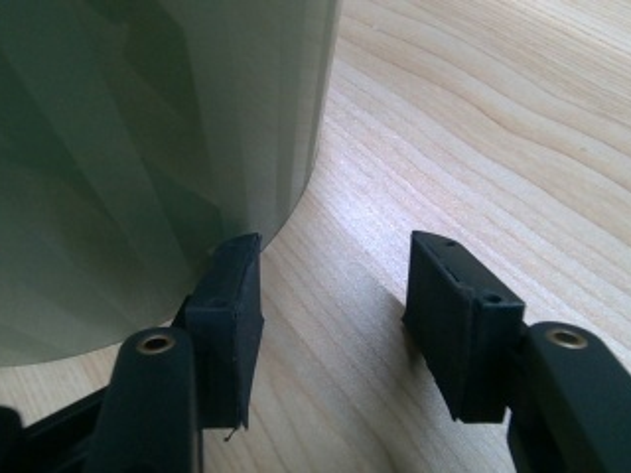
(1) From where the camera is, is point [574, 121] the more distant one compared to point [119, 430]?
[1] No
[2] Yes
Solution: [2] Yes
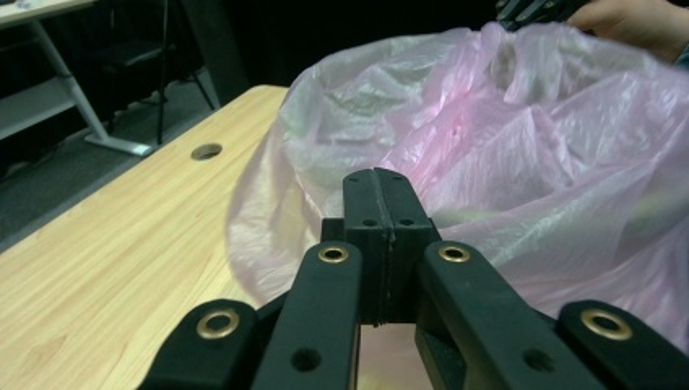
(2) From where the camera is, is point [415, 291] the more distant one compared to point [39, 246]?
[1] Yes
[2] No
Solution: [2] No
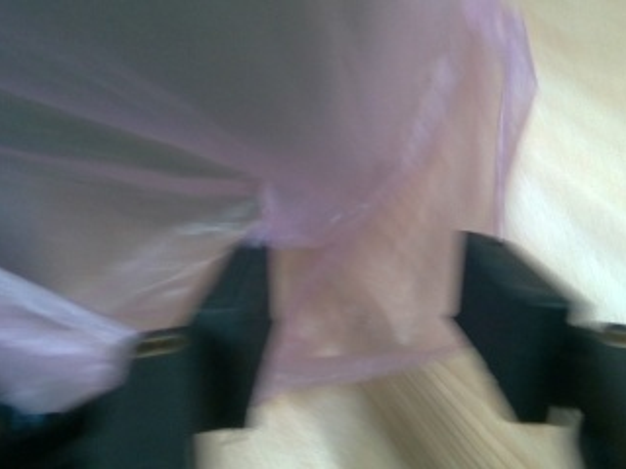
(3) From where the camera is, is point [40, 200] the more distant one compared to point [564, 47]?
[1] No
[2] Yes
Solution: [2] Yes
